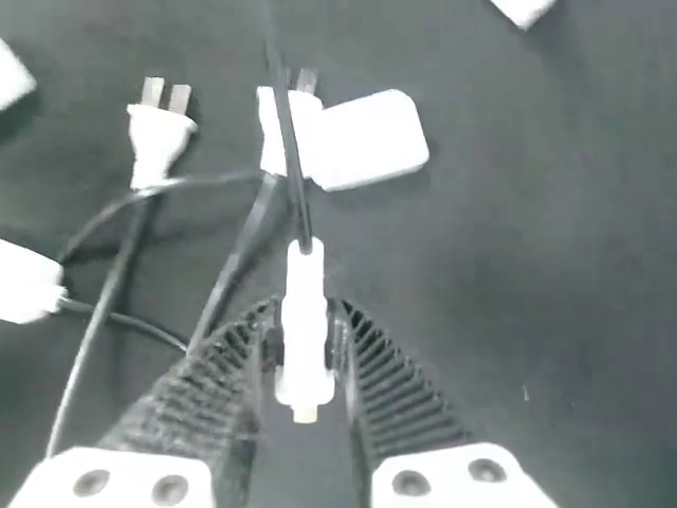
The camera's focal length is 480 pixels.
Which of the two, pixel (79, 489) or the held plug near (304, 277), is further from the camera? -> the held plug near (304, 277)
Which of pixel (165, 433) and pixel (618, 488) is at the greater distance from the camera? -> pixel (618, 488)
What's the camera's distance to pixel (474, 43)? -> 0.225 m
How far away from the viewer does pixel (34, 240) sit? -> 0.222 m
